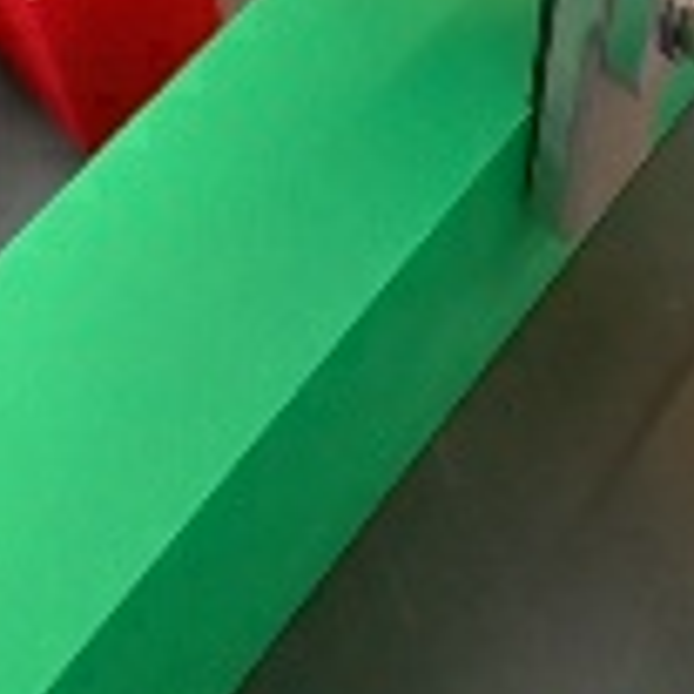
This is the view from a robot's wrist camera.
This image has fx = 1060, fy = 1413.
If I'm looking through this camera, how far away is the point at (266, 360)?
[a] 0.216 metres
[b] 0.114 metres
b
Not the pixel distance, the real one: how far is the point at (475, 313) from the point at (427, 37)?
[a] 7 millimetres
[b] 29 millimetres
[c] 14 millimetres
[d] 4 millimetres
b
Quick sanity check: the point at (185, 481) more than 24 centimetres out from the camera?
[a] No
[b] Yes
a
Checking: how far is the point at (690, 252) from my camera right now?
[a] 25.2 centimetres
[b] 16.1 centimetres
b
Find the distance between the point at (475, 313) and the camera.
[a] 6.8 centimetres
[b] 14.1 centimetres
b
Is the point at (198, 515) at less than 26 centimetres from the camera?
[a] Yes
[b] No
a
